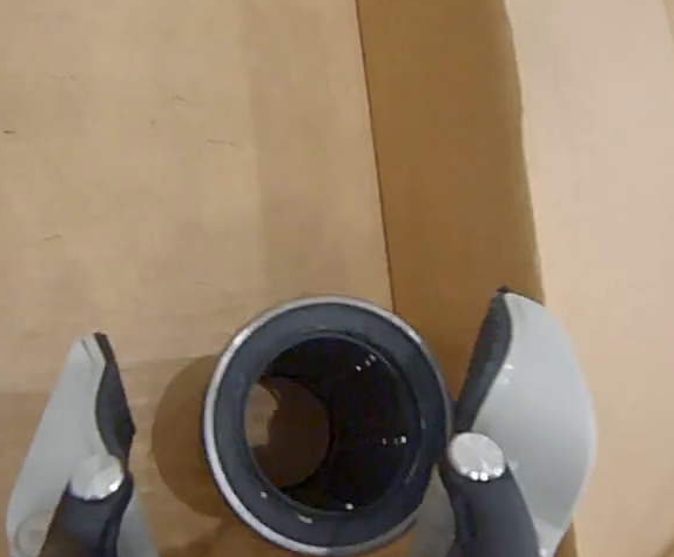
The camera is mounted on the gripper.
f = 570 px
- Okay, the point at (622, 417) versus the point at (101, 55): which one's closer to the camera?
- The point at (622, 417)
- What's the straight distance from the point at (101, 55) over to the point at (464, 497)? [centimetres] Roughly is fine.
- 17 centimetres
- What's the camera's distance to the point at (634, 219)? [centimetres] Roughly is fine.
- 19 centimetres
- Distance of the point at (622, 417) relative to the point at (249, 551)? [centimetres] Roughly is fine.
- 12 centimetres
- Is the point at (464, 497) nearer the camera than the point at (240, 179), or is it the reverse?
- The point at (464, 497)
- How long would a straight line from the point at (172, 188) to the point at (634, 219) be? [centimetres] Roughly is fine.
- 15 centimetres
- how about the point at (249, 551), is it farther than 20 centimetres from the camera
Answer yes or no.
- No
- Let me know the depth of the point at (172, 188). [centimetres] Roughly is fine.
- 18 centimetres
